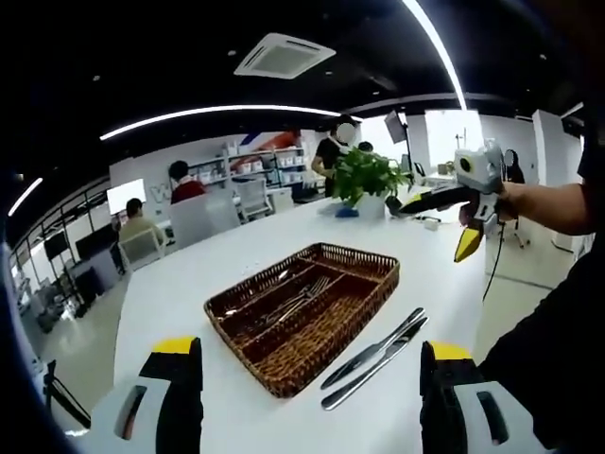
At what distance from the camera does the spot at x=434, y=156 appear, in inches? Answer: The camera is 145.7 inches from the spot at x=434, y=156.
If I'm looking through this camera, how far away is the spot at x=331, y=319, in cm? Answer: 33.6 centimetres.
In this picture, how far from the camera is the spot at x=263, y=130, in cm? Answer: It's about 487.4 centimetres away.
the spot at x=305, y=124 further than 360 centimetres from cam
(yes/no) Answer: Yes
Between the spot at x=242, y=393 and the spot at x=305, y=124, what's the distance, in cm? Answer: It's about 647.5 centimetres.
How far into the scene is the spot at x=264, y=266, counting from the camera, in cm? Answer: About 59.3 centimetres from the camera.
